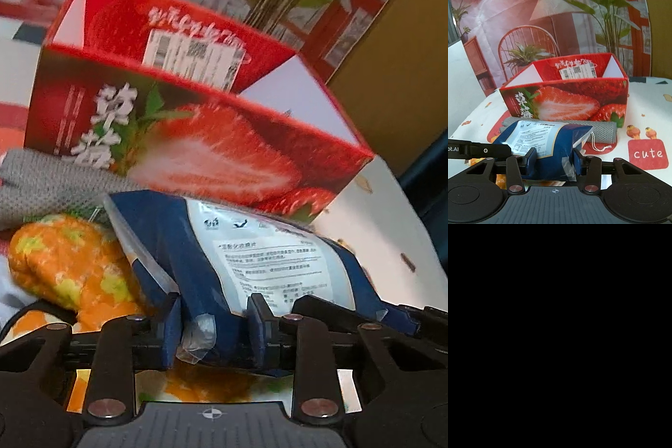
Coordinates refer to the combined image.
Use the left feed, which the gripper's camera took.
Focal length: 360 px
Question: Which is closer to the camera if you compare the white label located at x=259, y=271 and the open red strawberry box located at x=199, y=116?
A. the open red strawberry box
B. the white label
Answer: B.

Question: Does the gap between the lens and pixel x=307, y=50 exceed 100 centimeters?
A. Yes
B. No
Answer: B.

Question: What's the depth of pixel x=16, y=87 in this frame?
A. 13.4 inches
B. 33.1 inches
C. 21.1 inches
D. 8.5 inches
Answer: A.

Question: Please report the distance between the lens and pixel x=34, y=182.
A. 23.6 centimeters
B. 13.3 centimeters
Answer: A.

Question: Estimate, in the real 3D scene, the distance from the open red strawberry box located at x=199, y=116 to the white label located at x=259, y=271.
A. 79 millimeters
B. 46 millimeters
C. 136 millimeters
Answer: C.

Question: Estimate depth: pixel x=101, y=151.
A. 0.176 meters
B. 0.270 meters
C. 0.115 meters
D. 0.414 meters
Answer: B.

